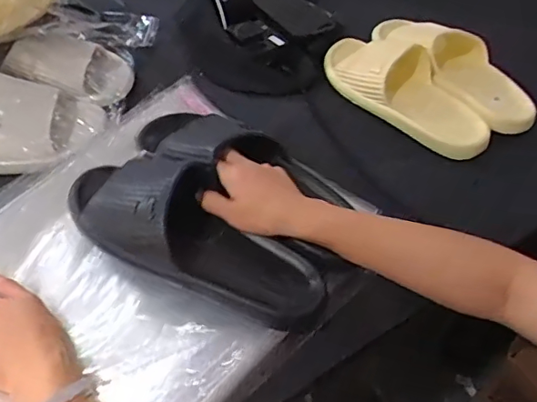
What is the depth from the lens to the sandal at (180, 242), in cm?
50.8
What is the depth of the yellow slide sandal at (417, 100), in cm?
69.0
